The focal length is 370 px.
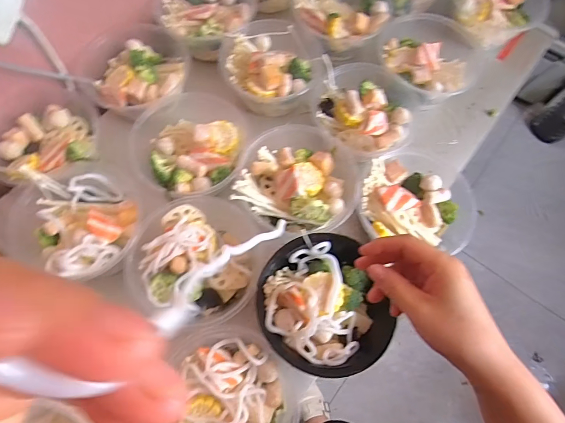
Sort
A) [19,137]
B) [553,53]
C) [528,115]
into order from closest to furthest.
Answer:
1. [19,137]
2. [553,53]
3. [528,115]

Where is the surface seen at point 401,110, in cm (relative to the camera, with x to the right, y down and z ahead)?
(18.0, -15.3, 55.8)

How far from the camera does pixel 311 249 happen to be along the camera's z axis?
47.6 cm

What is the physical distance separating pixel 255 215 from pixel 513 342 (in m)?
1.38

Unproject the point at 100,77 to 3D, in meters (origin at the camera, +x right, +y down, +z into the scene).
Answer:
(-0.296, -0.218, 0.599)

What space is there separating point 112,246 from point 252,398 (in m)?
0.25

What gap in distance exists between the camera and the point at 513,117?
170.0 centimetres

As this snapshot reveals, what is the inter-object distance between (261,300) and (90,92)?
0.42 m

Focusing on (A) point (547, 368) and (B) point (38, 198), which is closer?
(B) point (38, 198)

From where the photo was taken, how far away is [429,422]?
1360 mm

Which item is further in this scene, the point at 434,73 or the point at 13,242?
the point at 434,73

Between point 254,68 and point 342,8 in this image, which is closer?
point 254,68

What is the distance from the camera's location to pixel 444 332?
29.4cm

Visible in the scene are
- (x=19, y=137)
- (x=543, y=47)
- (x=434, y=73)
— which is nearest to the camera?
(x=19, y=137)

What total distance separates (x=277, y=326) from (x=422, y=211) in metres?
0.26

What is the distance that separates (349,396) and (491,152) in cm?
130.0

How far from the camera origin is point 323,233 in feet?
1.56

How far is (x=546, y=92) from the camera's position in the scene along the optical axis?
1716 mm

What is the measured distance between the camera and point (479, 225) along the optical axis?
155.2 centimetres

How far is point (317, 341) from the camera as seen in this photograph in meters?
0.45

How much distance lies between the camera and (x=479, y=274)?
155.5 cm

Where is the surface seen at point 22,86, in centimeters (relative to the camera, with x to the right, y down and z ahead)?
(-37.9, -18.2, 53.7)

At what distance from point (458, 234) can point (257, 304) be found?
0.975 feet
